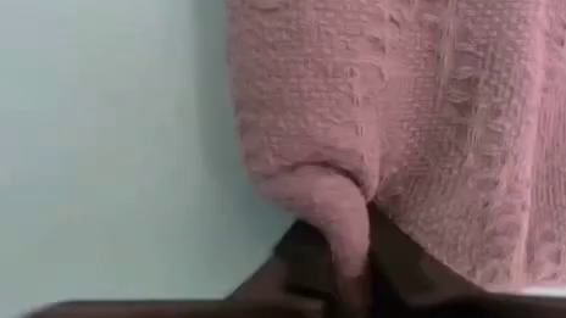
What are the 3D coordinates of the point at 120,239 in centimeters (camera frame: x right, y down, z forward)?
(-4.4, 2.2, 10.9)

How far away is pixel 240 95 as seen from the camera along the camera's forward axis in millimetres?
103

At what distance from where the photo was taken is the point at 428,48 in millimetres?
115

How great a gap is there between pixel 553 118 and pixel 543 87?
0.012 m

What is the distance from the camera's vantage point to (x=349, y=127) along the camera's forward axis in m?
0.103

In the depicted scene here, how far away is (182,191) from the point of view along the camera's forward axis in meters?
0.112

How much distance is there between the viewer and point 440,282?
0.066 m

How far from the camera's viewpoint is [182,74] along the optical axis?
10.9 centimetres

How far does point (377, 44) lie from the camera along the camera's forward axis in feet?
0.357

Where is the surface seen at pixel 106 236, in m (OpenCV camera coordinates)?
(-0.048, 0.021, 0.108)

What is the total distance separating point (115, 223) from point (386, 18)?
9.4cm

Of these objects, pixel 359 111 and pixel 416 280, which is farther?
pixel 359 111

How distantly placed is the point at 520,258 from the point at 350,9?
0.094 m

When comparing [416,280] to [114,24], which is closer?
[416,280]

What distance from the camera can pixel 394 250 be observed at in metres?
0.080

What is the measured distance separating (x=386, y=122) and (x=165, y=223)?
0.226ft

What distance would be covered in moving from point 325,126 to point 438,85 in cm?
4.1

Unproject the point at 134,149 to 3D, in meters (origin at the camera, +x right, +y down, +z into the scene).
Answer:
(-0.040, -0.003, 0.107)

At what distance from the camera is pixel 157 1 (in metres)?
0.105

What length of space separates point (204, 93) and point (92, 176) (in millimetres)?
37

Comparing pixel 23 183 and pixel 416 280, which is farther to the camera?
pixel 23 183
